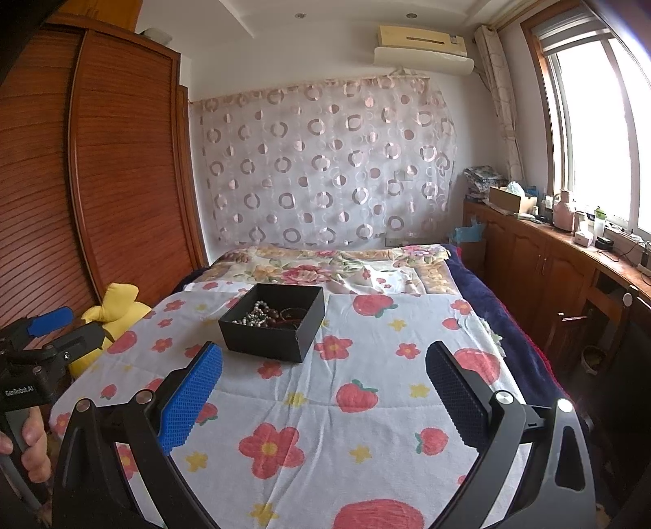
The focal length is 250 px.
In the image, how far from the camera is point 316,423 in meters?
0.239

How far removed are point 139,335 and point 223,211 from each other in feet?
6.641

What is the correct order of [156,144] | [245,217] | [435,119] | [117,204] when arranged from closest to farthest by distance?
1. [117,204]
2. [156,144]
3. [435,119]
4. [245,217]

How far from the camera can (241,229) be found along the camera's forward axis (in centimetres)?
225.8

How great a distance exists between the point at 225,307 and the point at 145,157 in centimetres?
98.5

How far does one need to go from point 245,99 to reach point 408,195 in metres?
1.697

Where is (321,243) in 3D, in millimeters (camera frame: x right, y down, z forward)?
(-26, -285, 2260)

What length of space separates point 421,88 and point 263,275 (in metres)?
2.000

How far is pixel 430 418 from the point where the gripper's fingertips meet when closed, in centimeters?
19.3

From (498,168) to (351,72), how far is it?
61.29 inches

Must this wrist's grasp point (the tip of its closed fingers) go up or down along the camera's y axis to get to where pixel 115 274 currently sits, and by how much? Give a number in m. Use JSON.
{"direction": "up", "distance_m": 0.037}

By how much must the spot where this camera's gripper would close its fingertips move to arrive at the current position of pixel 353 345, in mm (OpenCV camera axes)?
(42, 69, 230)

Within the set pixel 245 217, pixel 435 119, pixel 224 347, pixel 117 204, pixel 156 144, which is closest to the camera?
pixel 224 347

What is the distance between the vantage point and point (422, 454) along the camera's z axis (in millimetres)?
186

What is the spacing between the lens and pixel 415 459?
0.183 m

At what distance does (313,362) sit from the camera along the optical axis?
33.1 cm

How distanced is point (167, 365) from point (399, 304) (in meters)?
0.419

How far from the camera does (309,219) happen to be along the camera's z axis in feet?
7.151

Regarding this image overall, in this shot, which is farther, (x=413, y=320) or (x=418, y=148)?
(x=418, y=148)

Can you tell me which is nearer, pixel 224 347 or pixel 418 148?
pixel 224 347

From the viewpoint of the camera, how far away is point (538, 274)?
103.5 cm

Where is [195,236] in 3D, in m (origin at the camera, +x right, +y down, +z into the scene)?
(-0.792, -0.236, 1.383)

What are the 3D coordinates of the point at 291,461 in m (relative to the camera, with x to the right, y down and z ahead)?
(-0.033, 0.184, 0.195)

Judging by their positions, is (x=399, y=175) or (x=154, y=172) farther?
(x=399, y=175)

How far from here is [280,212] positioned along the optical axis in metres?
2.172

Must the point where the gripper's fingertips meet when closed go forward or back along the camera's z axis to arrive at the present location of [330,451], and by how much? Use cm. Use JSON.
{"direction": "forward", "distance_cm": 7.6}

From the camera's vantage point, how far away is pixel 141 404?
0.056m
